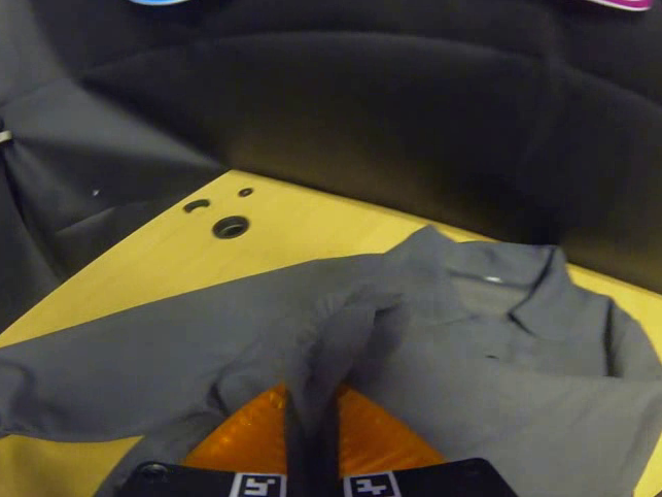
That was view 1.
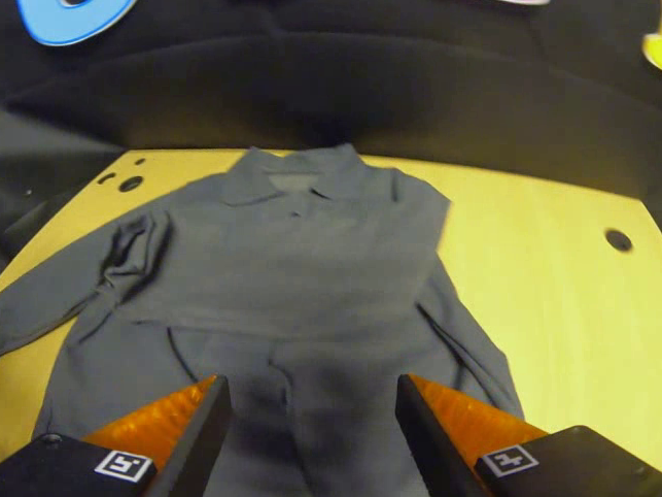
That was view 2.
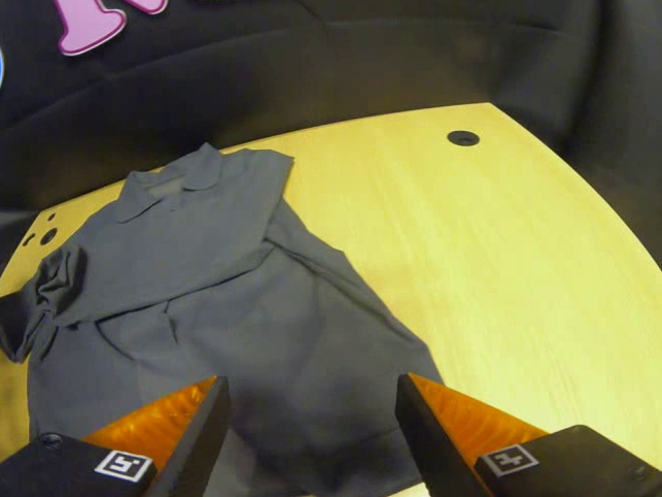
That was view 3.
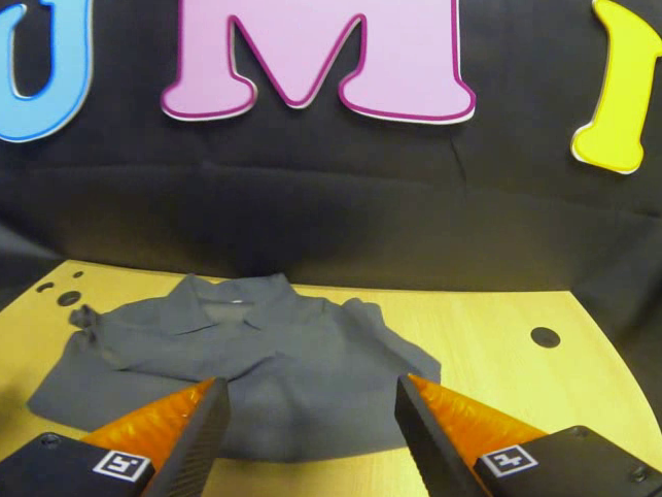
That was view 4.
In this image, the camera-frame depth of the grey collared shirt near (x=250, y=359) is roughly 39 cm.
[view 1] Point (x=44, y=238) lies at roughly 58 cm from the camera.
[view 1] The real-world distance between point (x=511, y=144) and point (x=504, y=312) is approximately 19 cm.
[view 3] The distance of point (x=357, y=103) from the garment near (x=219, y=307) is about 47 cm.
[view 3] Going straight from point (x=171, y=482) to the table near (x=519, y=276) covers 34 cm.
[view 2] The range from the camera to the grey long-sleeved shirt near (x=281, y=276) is 36 cm.
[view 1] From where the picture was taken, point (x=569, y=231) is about 33 cm away.
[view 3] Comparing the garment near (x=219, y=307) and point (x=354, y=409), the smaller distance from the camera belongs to point (x=354, y=409).
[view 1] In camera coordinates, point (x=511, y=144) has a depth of 28 cm.
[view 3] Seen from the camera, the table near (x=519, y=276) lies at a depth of 30 cm.
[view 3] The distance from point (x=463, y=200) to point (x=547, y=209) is 11 cm.
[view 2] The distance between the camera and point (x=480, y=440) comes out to 8 cm.
